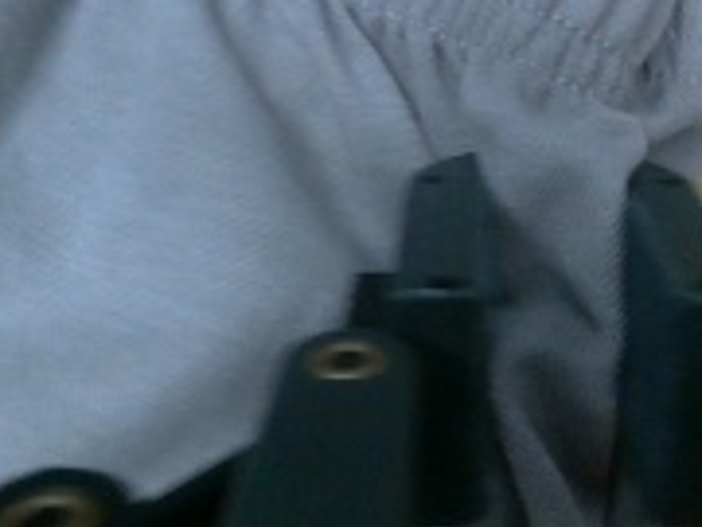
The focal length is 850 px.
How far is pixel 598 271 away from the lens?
9.1 centimetres

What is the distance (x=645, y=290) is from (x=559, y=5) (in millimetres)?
43

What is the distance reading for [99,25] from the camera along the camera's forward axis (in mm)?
120

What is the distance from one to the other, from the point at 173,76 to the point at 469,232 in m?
0.050

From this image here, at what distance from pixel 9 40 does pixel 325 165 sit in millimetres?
49

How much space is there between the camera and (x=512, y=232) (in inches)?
3.75

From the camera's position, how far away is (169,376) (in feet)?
0.310

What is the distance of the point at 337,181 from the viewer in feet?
0.334

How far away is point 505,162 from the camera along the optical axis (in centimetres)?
9.8

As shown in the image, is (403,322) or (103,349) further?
(103,349)

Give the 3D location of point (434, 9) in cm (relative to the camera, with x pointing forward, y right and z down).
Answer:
(11.0, 1.1, -3.4)

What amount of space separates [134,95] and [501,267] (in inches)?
2.06

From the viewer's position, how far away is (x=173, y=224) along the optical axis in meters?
0.102

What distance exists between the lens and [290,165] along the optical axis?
4.05 inches

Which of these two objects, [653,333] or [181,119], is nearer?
[653,333]

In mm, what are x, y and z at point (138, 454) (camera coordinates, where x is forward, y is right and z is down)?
(92, -21, 19)

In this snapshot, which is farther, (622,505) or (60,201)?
(60,201)

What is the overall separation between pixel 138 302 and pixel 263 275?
0.014 metres

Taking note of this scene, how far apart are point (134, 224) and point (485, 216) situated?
4.1 centimetres

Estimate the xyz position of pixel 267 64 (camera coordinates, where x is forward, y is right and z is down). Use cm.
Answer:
(11.2, -1.1, -2.6)

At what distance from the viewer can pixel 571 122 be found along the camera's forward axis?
9.7 centimetres
